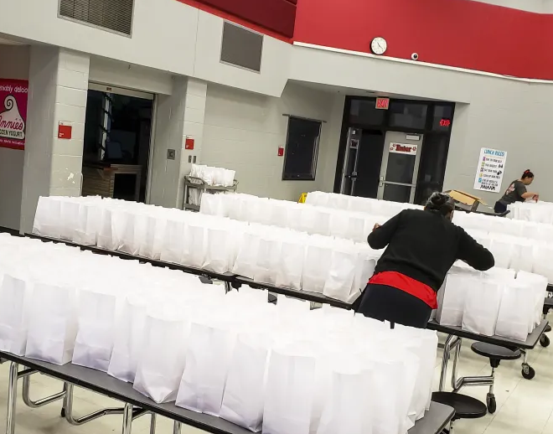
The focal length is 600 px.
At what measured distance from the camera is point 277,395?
1816 millimetres

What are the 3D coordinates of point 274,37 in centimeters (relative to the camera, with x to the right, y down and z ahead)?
(-3, -288, 951)

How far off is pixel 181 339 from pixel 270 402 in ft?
1.29

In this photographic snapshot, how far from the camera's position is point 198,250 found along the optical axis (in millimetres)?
4123

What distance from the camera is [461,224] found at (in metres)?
6.51

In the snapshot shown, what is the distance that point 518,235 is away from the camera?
628 centimetres

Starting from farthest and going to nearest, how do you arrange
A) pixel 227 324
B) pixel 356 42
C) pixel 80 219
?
pixel 356 42, pixel 80 219, pixel 227 324

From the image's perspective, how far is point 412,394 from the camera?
1.94 metres

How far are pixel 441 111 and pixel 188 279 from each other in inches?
367

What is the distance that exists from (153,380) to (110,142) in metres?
6.71

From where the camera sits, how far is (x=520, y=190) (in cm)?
940

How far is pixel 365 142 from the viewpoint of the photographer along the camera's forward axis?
1208 centimetres

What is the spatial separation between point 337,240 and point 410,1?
7340 mm

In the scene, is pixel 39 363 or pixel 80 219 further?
pixel 80 219

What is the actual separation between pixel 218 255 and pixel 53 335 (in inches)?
74.6

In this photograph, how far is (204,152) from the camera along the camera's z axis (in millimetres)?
9031

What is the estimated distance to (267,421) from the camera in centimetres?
184

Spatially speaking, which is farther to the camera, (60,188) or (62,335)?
(60,188)

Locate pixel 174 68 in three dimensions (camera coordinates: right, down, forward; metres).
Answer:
(-1.32, -1.93, 7.77)

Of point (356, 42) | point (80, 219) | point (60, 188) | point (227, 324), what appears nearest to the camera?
point (227, 324)

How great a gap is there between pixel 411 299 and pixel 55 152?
457 cm

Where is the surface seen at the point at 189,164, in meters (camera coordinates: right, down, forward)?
(-1.23, -0.75, 8.53)

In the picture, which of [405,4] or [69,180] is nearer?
[69,180]
